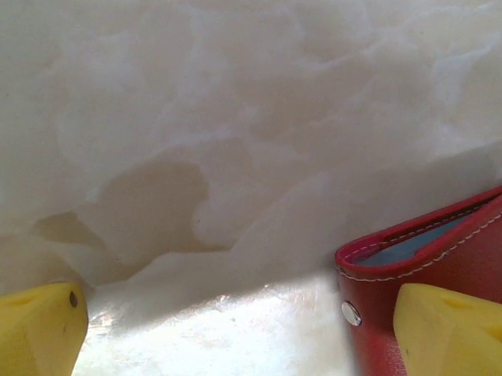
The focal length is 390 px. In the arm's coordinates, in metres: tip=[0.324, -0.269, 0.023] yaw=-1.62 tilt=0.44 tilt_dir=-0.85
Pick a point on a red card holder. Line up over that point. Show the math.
Red card holder: pixel (500, 254)
Going straight down, the gripper lands at: (228, 283)
Gap right in the picture: about 0.068 m
Gap up in the picture: about 0.007 m
Picture right, in the arm's axes = (cos(yaw), sin(yaw)) = (cos(-1.62), sin(-1.62)) = (-0.049, -0.999)
Picture up, in the arm's axes = (-sin(yaw), cos(yaw)) = (0.999, -0.049)
Move = gap right * picture right + gap up * picture up = 0.068 * (-0.049, -0.999) + 0.007 * (0.999, -0.049) = (0.004, -0.068) m
Goal = tip + move = (0.324, -0.269) + (0.004, -0.068) = (0.328, -0.337) m
Distance to move = sqrt(0.004^2 + (-0.068)^2) = 0.068 m
Lined up before moving (within 0.02 m)? 0.068 >= 0.02, so no
